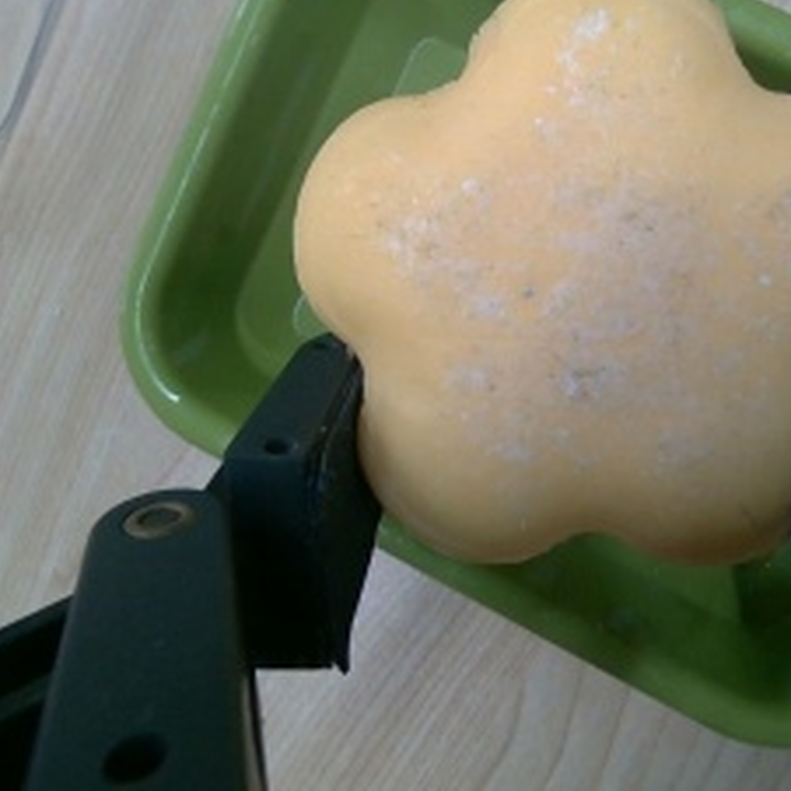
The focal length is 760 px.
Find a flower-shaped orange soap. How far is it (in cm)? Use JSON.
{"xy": [610, 239], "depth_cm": 6.1}
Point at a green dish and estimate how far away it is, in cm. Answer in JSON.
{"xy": [733, 642], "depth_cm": 11.6}
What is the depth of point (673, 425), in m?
0.064
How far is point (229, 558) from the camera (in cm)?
6.1
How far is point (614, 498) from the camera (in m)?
0.067
